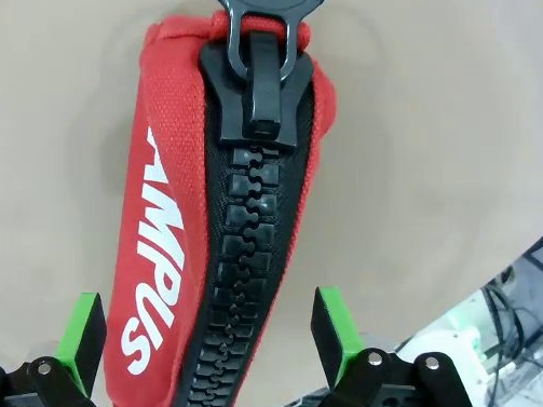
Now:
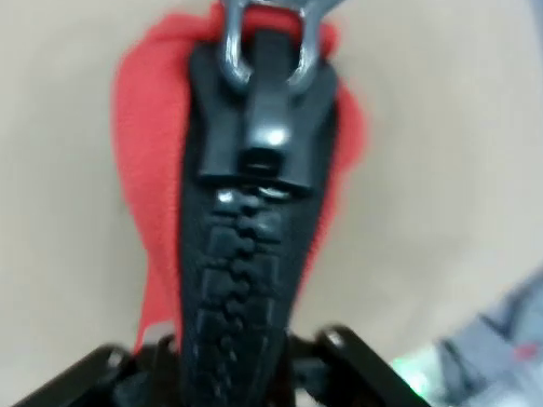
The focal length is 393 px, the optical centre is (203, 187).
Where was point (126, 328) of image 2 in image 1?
hidden
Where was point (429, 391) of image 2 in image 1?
[479, 348]
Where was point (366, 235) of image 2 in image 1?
[385, 190]
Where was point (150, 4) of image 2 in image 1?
out of view
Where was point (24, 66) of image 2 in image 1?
[21, 66]
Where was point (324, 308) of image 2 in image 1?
[352, 269]
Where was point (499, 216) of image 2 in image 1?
[525, 158]
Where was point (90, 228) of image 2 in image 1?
[106, 212]
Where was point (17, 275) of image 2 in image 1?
[46, 266]
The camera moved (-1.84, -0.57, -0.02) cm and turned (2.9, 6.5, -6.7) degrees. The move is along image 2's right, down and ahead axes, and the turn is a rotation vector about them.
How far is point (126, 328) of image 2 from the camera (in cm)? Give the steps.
Same point in image 1: hidden, so can't triangulate
Depth by eye ≈ 24.0 cm
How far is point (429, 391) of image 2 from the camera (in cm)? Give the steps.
Same point in image 1: (479, 348)
Lens distortion: too large to triangulate
Depth by eye ≈ 43.9 cm
